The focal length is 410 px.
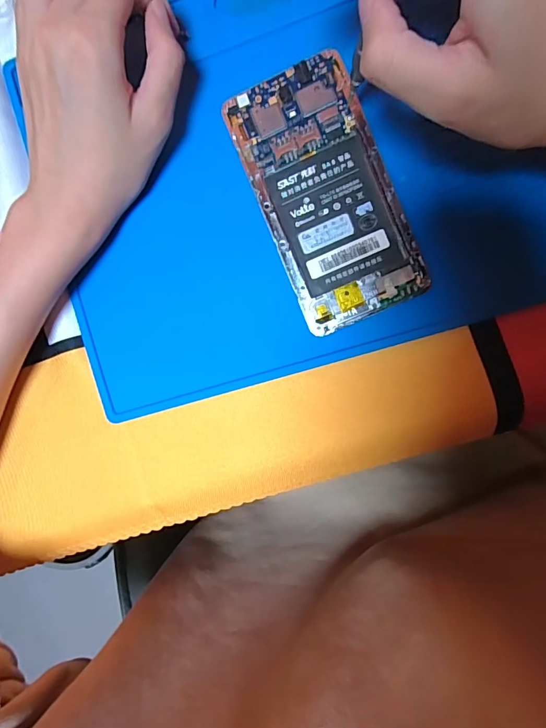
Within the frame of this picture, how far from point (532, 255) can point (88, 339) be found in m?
0.260

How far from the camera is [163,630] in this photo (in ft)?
0.851

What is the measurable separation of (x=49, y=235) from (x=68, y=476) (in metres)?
0.149

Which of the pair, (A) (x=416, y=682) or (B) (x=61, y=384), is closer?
(A) (x=416, y=682)

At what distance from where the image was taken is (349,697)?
215 mm

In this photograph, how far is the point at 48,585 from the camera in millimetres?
1044

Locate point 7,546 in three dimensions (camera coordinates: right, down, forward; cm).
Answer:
(-17.5, 12.0, 27.3)

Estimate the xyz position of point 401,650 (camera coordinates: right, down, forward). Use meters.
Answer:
(0.071, 0.158, 0.229)

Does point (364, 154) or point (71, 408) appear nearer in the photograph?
point (364, 154)

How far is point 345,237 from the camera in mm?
230

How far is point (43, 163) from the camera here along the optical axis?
8.37 inches

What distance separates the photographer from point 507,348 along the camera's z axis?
22.9cm

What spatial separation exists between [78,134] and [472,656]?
0.324 m

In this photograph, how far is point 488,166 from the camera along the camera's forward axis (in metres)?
0.222

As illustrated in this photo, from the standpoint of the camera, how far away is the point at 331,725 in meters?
0.203

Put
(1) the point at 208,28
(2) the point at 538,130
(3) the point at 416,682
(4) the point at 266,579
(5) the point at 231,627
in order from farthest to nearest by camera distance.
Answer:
(4) the point at 266,579, (5) the point at 231,627, (1) the point at 208,28, (3) the point at 416,682, (2) the point at 538,130

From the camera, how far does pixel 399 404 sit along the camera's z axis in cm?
24.0

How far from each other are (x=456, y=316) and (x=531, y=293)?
0.041 meters

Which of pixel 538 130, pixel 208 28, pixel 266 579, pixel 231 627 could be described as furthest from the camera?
pixel 266 579

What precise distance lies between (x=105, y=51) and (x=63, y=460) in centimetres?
22.6

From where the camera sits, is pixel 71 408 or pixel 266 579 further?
pixel 266 579

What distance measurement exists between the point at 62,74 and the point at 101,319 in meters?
0.125

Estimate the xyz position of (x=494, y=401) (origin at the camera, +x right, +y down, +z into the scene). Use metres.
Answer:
(0.124, 0.021, 0.231)
